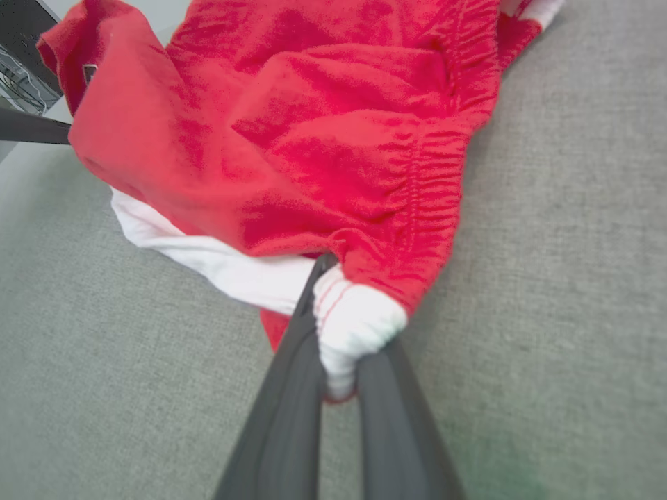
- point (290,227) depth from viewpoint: 4.9 in
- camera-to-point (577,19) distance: 5.6 in
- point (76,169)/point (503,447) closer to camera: point (503,447)
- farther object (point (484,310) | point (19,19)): point (19,19)
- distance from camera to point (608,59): 4.9 in
